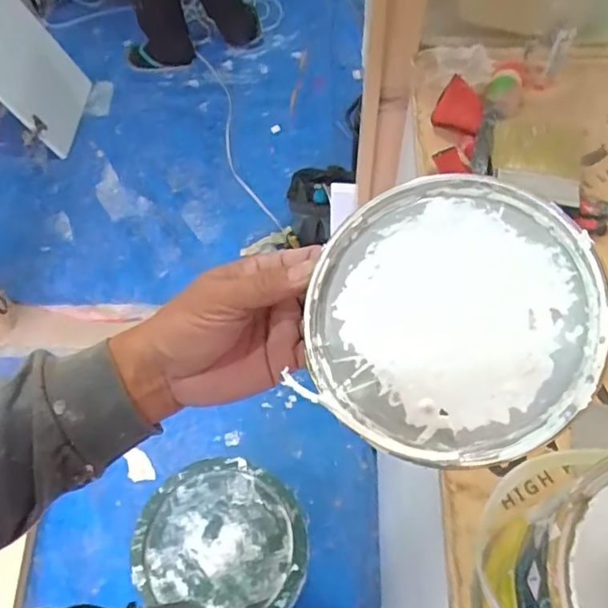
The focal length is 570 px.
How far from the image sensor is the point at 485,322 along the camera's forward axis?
0.936ft

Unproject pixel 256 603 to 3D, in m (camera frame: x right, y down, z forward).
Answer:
(-0.080, 0.505, 0.949)

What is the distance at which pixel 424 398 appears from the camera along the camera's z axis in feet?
0.945

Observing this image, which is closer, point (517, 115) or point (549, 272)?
point (549, 272)

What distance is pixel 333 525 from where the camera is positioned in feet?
4.417

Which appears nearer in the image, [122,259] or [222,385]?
[222,385]

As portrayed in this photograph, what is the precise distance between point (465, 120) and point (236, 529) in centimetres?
77.5

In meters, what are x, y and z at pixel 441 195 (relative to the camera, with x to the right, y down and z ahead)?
(0.075, -0.059, 0.309)

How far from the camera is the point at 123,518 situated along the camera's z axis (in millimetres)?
1339

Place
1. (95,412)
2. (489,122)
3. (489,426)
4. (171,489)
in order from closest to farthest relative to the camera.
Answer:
(489,426) → (95,412) → (489,122) → (171,489)

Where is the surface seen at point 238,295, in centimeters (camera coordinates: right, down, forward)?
(-3.8, -0.5, 33.0)

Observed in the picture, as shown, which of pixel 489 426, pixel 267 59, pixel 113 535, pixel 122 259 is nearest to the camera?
pixel 489 426

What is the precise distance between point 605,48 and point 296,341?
78.2cm

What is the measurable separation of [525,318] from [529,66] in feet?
2.047

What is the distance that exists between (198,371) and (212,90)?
79.08 inches

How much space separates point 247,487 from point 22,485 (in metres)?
0.740

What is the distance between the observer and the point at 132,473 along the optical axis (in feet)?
4.659

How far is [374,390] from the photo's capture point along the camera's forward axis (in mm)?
297

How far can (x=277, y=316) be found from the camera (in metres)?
0.365

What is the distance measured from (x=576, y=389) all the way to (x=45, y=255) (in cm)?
175.4

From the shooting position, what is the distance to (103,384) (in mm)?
360

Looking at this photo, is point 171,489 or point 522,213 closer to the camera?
point 522,213

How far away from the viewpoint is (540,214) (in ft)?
0.947
